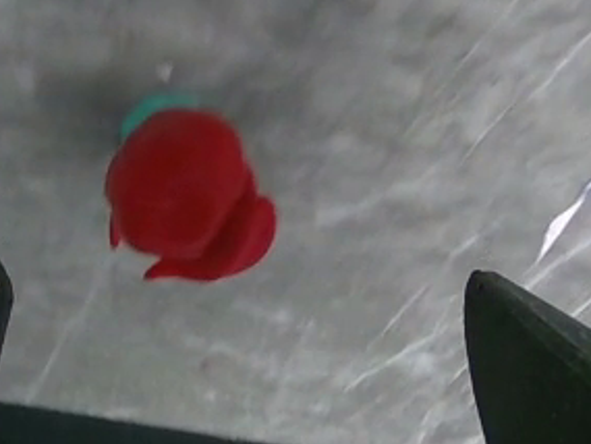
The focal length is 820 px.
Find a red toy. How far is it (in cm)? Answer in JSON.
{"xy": [181, 189], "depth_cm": 17.3}
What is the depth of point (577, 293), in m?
0.30
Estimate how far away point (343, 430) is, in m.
0.30
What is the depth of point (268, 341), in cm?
26.7
